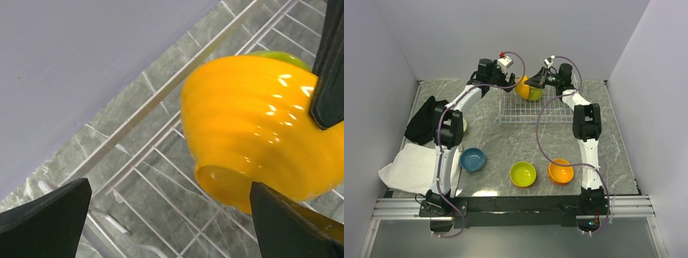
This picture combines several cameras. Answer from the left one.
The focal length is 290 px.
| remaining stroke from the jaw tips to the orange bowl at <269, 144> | 17 millimetres |
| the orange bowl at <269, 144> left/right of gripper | right |
